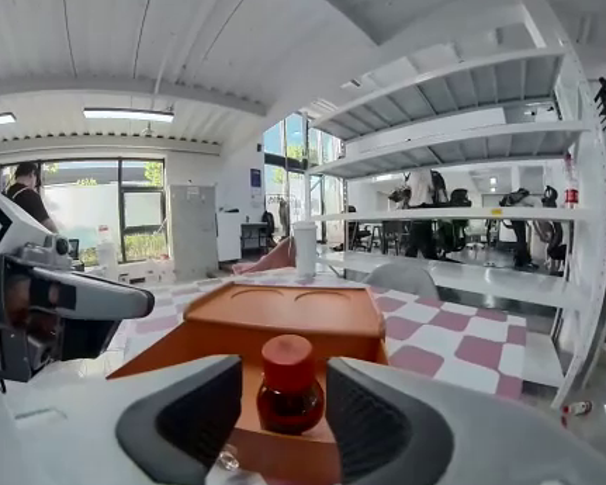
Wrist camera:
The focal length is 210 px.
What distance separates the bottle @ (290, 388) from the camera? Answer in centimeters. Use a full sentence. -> From where the picture was taken, the bottle @ (290, 388) is about 10.5 centimeters away.
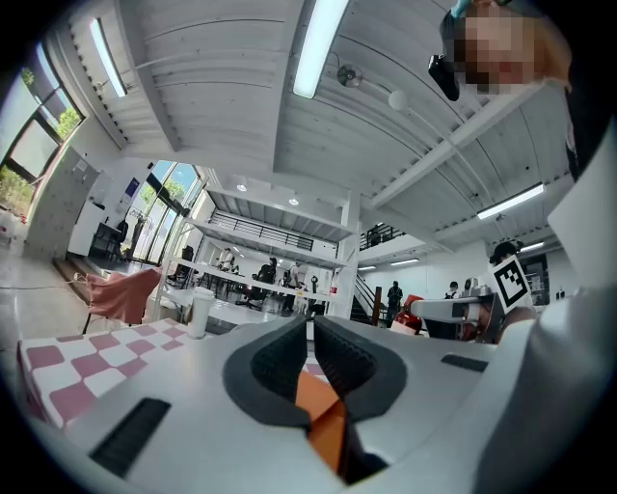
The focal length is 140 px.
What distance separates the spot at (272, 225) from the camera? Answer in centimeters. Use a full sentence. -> From where the picture was taken, the spot at (272, 225) is about 208.6 centimeters away.
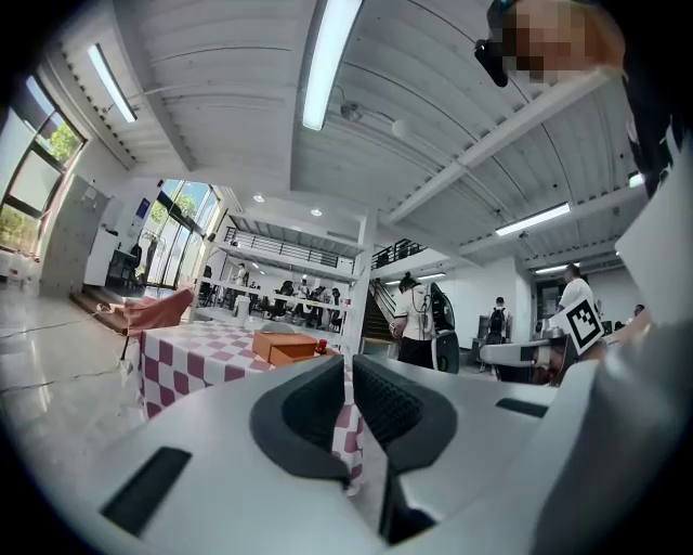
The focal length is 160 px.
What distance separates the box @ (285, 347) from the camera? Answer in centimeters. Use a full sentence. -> From where the picture was taken, the box @ (285, 347) is about 57.0 centimeters away.
